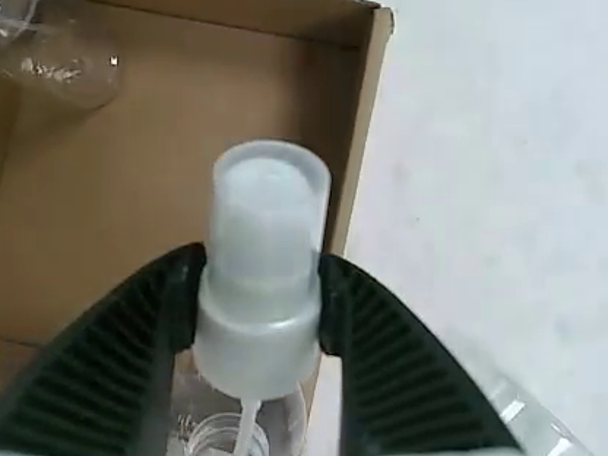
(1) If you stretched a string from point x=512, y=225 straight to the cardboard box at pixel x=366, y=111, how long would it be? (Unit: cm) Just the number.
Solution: 8.6
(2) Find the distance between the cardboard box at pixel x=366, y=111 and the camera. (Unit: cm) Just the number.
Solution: 21.3
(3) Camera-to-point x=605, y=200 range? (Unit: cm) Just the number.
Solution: 25.9
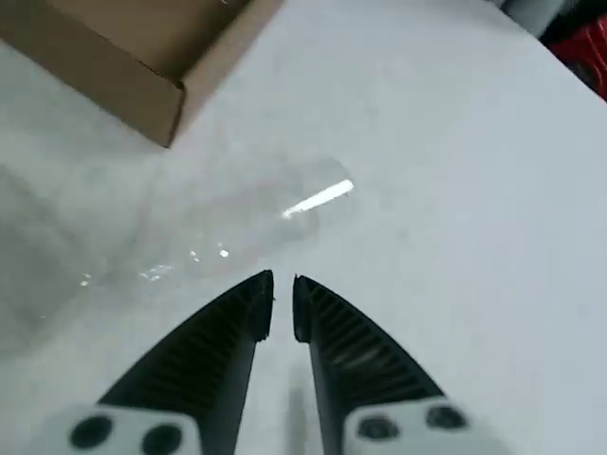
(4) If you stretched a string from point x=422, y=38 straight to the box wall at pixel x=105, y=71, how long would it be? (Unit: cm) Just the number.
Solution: 25.0
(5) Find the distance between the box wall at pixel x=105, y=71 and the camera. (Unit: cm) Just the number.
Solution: 19.2
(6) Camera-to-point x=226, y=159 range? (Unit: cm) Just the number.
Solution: 23.7
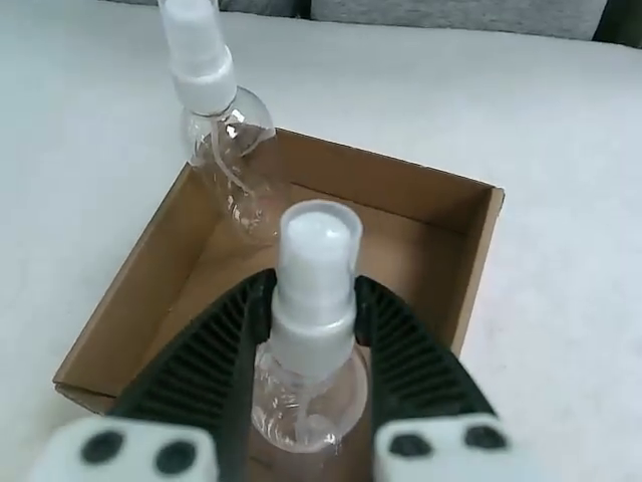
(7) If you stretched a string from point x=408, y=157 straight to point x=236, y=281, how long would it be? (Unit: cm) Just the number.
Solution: 13.1
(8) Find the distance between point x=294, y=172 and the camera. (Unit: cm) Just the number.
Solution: 26.7
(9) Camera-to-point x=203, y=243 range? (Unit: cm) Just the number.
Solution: 26.4
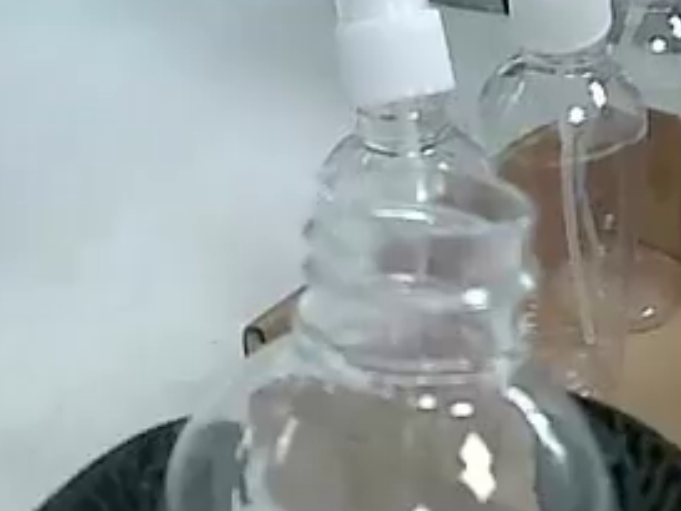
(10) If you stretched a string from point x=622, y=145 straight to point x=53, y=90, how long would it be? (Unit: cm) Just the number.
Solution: 28.4
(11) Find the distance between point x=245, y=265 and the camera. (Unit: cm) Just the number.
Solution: 37.3
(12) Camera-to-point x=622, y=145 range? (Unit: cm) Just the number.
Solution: 26.7
